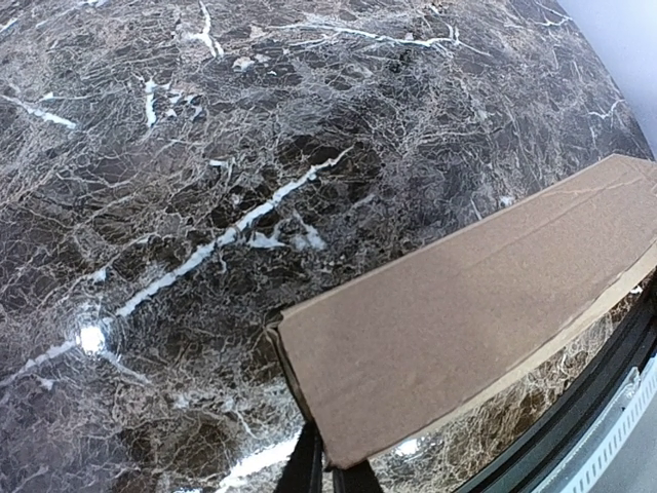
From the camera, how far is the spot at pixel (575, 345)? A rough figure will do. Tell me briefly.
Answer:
The distance from the camera to the spot at pixel (575, 345) is 241 mm.
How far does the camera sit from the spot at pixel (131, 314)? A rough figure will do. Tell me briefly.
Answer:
The spot at pixel (131, 314) lies at roughly 169 mm from the camera.
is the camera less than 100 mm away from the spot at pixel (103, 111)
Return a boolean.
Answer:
False
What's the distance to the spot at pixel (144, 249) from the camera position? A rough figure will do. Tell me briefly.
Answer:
From the viewpoint of this photo, the spot at pixel (144, 249) is 178 mm away.
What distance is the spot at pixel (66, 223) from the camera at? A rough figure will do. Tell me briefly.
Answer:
The depth of the spot at pixel (66, 223) is 169 mm.
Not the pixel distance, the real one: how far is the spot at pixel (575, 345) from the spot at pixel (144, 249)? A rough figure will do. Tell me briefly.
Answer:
distance from the spot at pixel (575, 345) to the spot at pixel (144, 249) is roughly 334 mm
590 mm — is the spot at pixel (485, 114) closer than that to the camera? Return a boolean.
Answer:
True
